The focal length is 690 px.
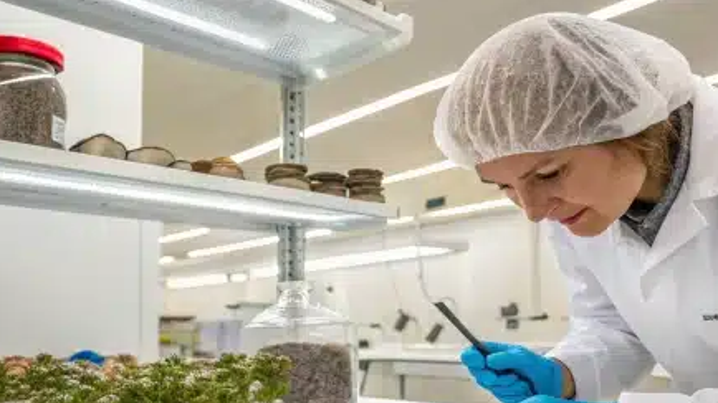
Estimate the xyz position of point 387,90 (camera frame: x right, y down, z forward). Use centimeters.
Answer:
(28, -99, 637)

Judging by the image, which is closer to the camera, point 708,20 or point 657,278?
point 657,278

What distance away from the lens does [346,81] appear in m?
6.18

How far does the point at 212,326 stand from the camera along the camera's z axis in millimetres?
4427

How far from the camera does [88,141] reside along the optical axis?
52.6 inches

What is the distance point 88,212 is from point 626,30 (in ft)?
4.39

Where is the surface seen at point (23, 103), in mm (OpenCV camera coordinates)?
(-572, -165, 1268)

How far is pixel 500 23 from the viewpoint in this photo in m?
5.04

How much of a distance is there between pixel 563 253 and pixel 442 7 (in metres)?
3.50

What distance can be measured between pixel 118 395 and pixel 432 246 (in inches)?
177

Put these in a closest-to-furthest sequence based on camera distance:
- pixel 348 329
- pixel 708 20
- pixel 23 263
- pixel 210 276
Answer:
1. pixel 348 329
2. pixel 23 263
3. pixel 708 20
4. pixel 210 276

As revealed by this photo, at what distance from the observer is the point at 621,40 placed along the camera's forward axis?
1208mm

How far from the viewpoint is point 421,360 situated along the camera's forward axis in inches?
217

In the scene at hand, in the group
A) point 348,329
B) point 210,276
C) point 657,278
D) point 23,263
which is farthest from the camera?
point 210,276

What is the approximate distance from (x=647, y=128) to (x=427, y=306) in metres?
9.52

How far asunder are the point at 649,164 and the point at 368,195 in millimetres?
783

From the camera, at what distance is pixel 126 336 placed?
2811mm

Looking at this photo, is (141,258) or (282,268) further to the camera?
(141,258)

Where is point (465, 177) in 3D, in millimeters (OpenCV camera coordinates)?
(1533, -331, 9854)

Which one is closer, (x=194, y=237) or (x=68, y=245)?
(x=68, y=245)

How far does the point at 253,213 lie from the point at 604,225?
94 centimetres

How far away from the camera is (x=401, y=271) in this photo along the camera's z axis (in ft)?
37.0

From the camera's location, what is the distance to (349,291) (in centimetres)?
1193
